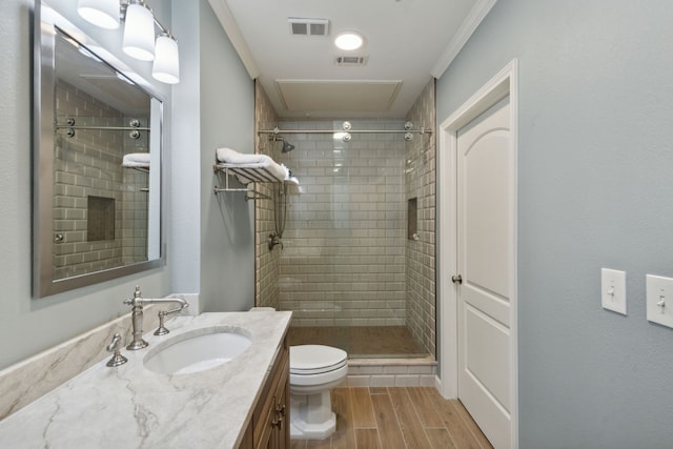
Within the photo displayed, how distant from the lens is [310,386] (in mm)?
1869

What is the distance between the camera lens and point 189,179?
1525 mm

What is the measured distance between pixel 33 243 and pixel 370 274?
9.31 ft

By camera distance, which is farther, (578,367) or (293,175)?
(293,175)

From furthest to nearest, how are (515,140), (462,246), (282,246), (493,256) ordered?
(282,246) > (462,246) > (493,256) > (515,140)

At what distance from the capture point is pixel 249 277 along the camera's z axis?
239cm

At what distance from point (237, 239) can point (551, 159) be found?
1766 millimetres

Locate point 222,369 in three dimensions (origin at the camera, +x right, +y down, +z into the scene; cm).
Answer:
(-33, 42, 91)

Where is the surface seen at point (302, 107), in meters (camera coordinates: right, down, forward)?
(-0.35, -1.20, 3.23)

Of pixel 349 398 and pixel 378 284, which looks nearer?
pixel 349 398

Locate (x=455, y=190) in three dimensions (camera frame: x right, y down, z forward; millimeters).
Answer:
(874, -246, 2307)

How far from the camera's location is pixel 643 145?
0.84m

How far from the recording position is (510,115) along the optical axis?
147cm

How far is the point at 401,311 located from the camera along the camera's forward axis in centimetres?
337

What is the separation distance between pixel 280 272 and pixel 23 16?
8.87 ft

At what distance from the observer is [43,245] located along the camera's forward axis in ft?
2.75

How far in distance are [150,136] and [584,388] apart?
1901mm

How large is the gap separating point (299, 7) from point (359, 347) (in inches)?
102

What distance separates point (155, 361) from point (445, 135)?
2238 mm

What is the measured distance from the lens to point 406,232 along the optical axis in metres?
3.30

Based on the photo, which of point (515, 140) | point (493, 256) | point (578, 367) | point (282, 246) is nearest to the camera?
point (578, 367)

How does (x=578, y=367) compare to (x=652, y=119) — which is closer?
(x=652, y=119)

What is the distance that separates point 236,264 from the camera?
2076 millimetres
